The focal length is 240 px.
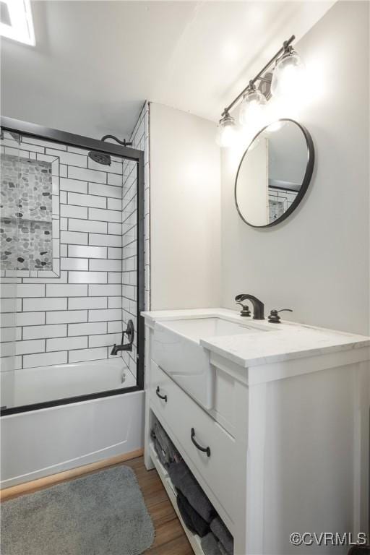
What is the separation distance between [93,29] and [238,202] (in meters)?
1.11

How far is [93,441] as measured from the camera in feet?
4.73

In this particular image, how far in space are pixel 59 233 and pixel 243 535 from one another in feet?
7.39

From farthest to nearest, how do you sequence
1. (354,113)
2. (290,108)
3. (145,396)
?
(145,396), (290,108), (354,113)

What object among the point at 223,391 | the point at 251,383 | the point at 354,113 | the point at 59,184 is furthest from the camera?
the point at 59,184

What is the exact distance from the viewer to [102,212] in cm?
231

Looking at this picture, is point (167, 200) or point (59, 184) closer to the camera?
point (167, 200)

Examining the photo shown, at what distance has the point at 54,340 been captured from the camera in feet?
6.97

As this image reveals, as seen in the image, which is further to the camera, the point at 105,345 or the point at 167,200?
the point at 105,345

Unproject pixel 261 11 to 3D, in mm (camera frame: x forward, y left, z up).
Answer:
(1040, -331, 1145)

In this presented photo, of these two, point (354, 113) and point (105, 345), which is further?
point (105, 345)

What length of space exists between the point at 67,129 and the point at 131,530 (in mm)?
2574

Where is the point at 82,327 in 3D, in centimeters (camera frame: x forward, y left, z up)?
(221, 94, -45)

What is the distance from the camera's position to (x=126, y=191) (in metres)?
2.21

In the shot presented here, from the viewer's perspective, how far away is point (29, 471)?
130 centimetres

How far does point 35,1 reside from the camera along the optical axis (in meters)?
1.01

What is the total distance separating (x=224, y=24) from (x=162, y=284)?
1330mm

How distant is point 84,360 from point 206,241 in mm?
1547

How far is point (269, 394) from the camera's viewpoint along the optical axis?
2.00 ft

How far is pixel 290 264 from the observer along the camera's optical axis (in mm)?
1178

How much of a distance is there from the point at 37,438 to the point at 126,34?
6.94 ft

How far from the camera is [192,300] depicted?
1.68m

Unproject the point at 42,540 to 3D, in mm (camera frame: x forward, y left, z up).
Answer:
(1006, 590, -1095)
